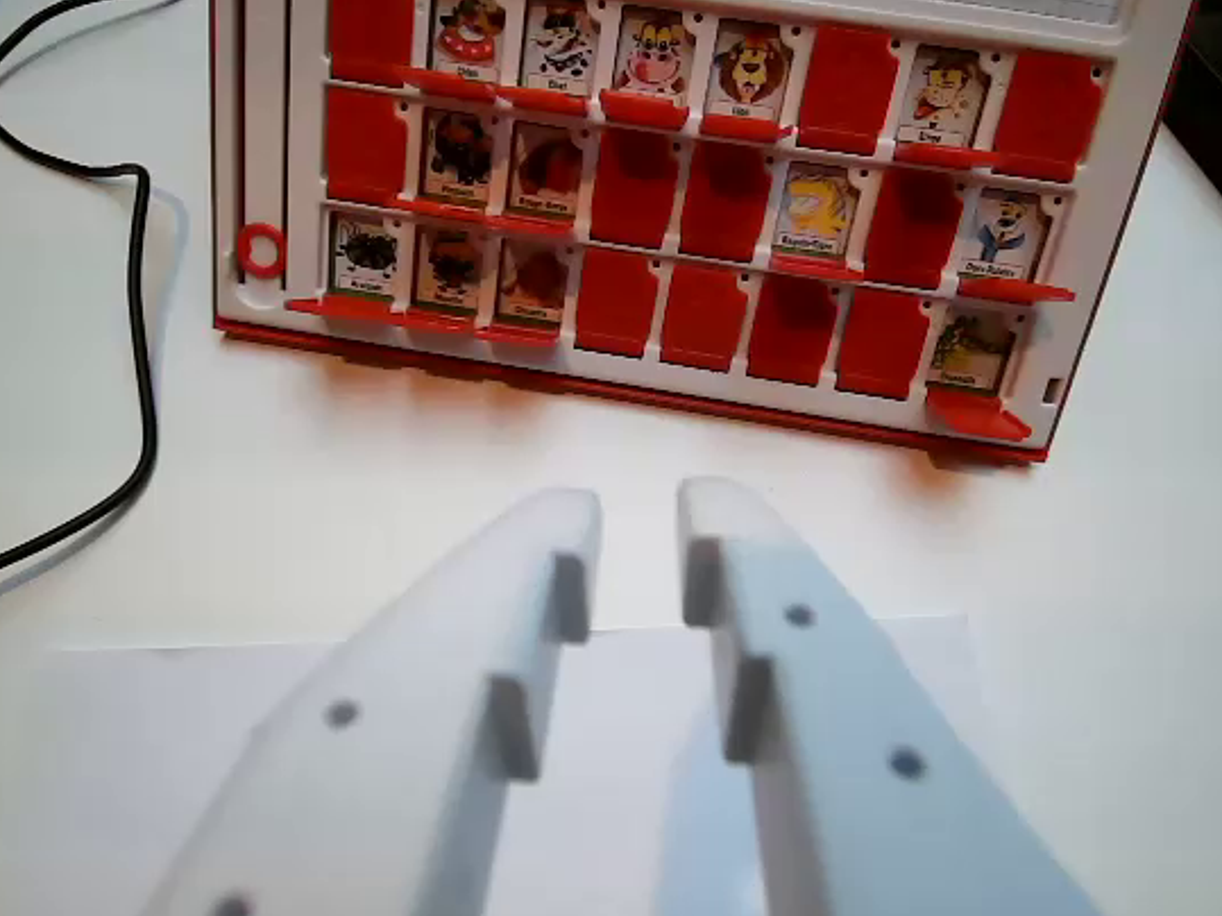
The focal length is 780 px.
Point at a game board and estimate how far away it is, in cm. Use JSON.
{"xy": [266, 134], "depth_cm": 27.1}
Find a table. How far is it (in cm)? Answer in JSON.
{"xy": [39, 361], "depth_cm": 29.3}
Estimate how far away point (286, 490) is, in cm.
27.2
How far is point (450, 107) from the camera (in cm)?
26.5
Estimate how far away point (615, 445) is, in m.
0.28
